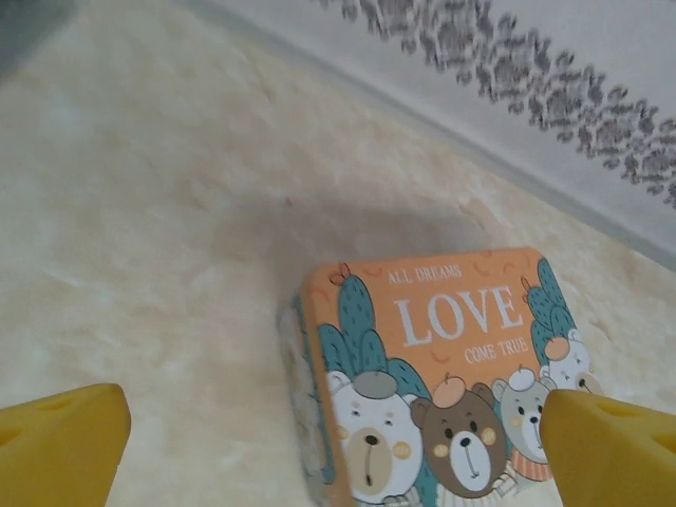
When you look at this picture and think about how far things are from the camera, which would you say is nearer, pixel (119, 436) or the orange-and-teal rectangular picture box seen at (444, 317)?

pixel (119, 436)

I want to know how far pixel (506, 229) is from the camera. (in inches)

15.1 inches

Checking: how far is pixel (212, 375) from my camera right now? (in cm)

24.4 centimeters

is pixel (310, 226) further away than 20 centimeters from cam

yes

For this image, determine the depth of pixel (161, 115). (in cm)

30.2 centimeters

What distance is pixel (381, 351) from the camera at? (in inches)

8.2 inches

